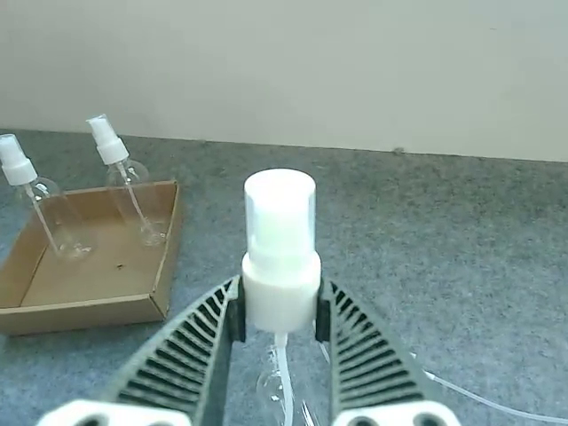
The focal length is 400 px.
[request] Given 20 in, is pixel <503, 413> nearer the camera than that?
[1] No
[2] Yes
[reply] 2
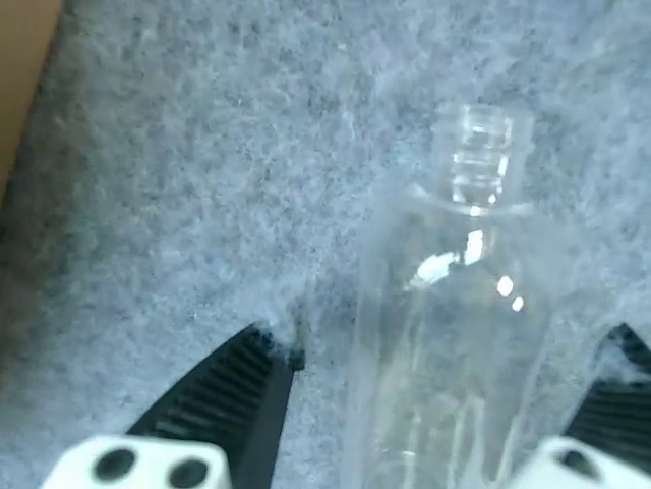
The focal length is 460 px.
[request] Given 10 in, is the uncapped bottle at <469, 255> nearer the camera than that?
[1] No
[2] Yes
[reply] 2
